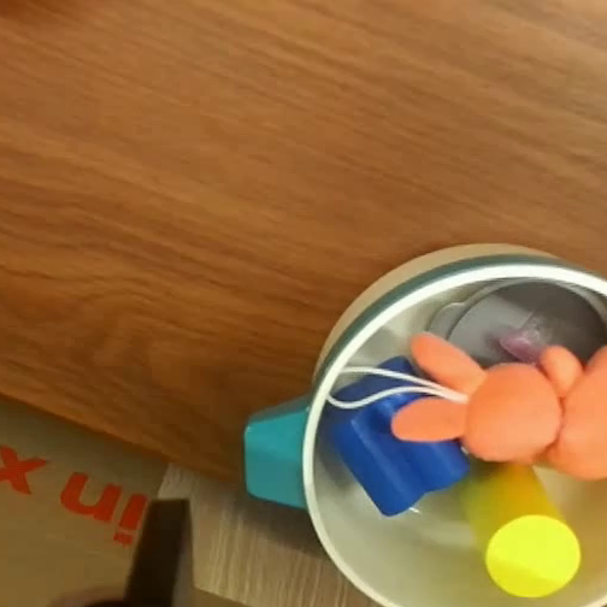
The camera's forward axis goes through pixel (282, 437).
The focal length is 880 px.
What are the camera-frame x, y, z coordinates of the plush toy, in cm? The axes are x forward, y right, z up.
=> (28.8, 7.9, 0.6)
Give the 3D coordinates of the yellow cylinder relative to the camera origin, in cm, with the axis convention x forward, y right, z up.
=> (27.8, 8.1, -3.9)
